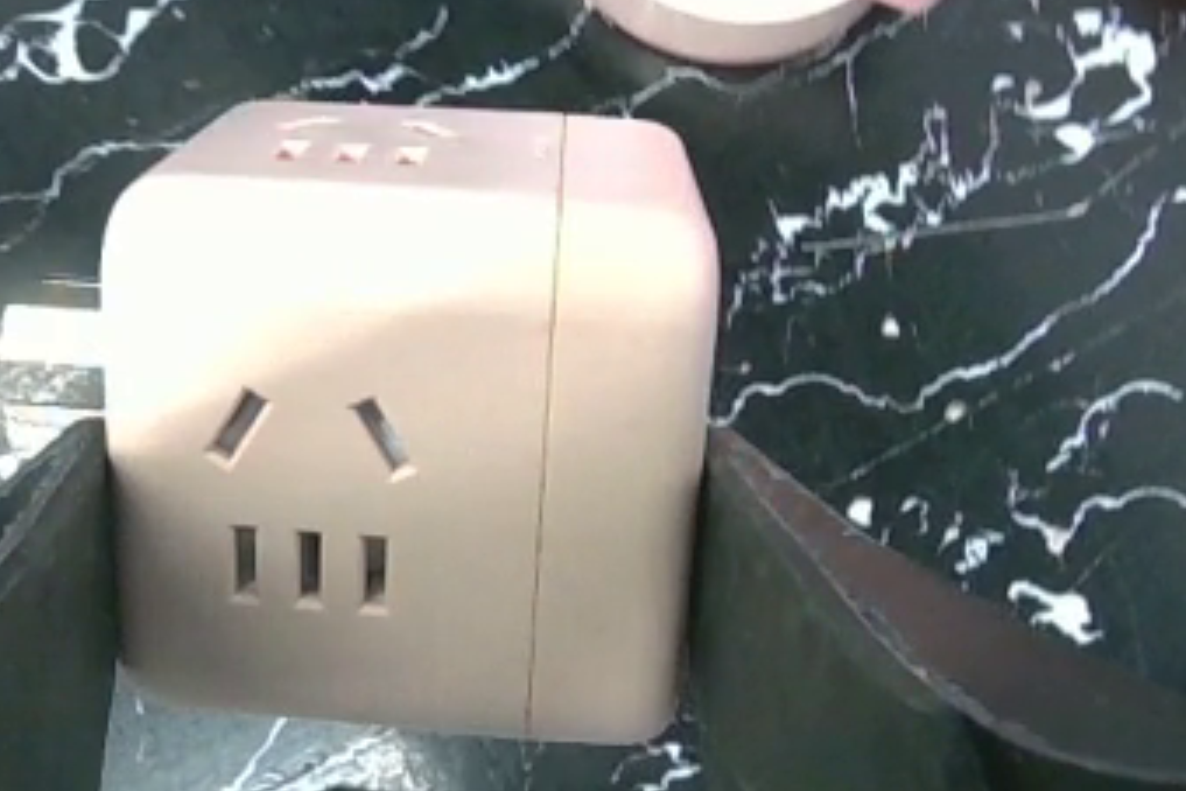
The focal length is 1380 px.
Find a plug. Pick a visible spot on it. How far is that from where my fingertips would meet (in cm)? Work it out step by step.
Where the fingertips would meet: at (406, 452), depth ≈ 14.9 cm
Plug: at (414, 337), depth ≈ 12.3 cm
Forward = object depth - fingertip depth = 12.3 - 14.9 = -2.6 cm
Right of the fingertips ≈ 0.1 cm
Down from the fingertips ≈ -1.4 cm
Distance = √(forward² + right² + down²) = √((-2.6)² + 0.1² + (-1.4)²) = 3.0 cm
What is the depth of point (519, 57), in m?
0.38
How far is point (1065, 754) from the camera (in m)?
0.06
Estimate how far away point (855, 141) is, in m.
0.37
